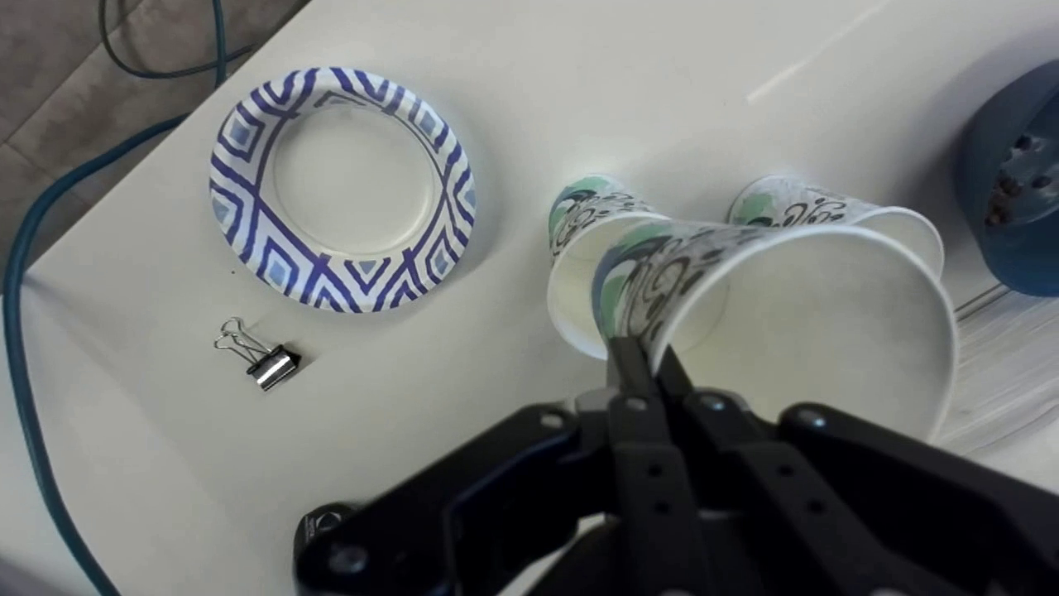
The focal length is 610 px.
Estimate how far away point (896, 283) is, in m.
0.171
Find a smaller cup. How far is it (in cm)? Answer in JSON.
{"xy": [781, 201], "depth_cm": 37.9}
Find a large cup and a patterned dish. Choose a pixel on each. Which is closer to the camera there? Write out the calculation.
Large cup: at (799, 313), depth ≈ 20.0 cm
Patterned dish: at (369, 280), depth ≈ 40.0 cm
Comparison: 20.0 < 40.0
Closer to the camera: large cup
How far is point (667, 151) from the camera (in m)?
0.404
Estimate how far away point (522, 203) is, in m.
0.410
